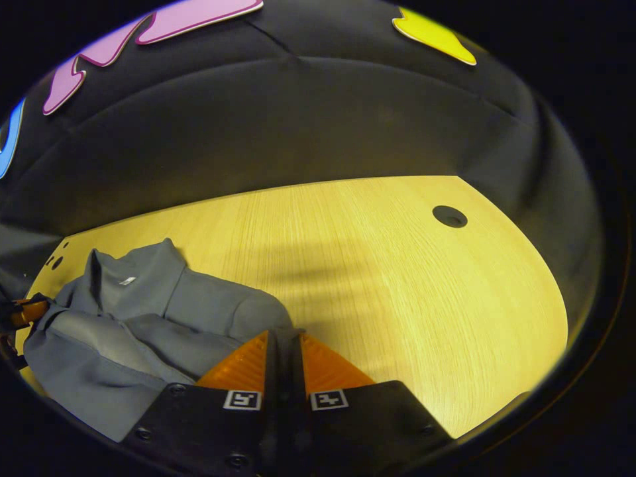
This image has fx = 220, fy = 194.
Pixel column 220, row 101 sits 17.6 centimeters from the camera.
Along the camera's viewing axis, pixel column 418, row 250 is 20.6 centimeters out.
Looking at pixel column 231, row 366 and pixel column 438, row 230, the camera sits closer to pixel column 231, row 366.
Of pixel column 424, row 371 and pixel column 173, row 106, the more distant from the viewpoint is pixel column 173, row 106.
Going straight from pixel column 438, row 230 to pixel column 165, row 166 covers 37.5 centimeters.
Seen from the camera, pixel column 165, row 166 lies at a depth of 23.0 centimeters.
